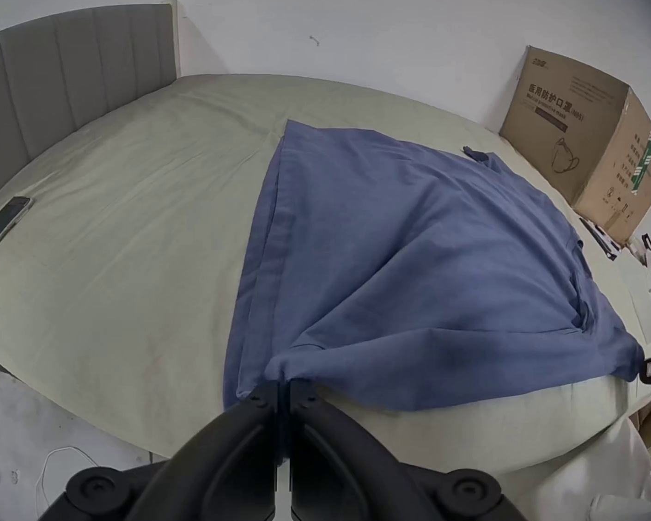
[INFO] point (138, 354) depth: 0.143 m.
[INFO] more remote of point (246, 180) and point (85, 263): Point (246, 180).
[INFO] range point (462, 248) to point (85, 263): 0.388 m.
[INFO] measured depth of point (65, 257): 0.175 m.
